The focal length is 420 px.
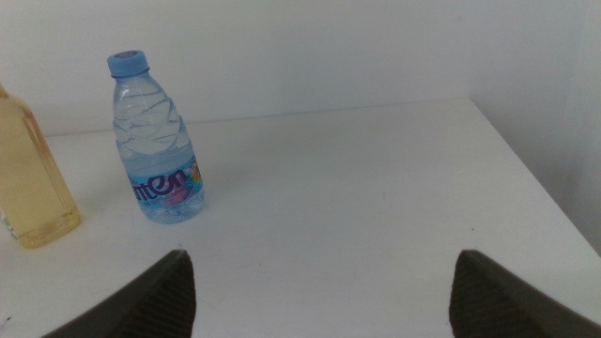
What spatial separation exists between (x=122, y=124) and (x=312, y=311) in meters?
0.229

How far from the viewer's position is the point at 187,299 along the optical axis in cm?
11.2

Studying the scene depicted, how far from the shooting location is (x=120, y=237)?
0.417 metres

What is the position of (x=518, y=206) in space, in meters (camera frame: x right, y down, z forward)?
(0.207, 0.032, 0.393)

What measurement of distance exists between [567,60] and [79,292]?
25.97 inches

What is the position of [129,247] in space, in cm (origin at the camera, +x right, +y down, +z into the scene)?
(-15.6, 7.2, 40.2)

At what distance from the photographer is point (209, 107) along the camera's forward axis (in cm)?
63.2

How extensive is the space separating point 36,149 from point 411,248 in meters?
0.350

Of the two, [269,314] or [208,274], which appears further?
[208,274]

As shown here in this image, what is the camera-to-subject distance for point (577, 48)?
583mm

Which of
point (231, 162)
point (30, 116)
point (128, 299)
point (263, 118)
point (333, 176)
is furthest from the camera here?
point (263, 118)

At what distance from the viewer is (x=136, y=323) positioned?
0.083m

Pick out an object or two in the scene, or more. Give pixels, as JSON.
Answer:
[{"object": "water bottle", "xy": [154, 141]}]

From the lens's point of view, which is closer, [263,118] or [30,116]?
[30,116]

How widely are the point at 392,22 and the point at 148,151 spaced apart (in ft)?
1.206

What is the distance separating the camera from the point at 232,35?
576mm

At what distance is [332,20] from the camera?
56.6 centimetres

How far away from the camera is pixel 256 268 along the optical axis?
356 millimetres
